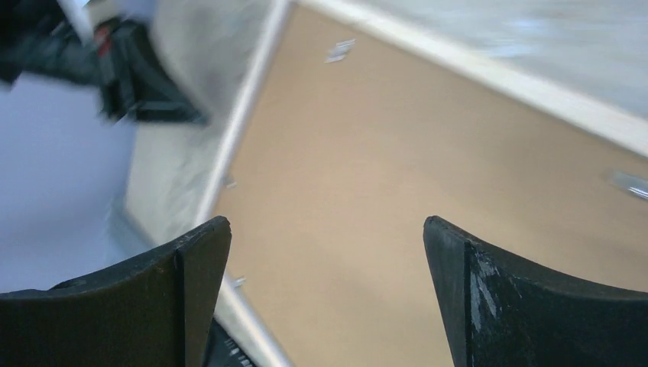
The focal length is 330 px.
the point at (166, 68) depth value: 36 cm.
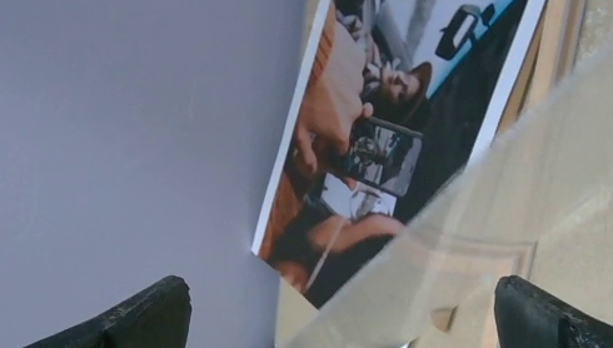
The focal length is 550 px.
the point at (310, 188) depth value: 67 cm.
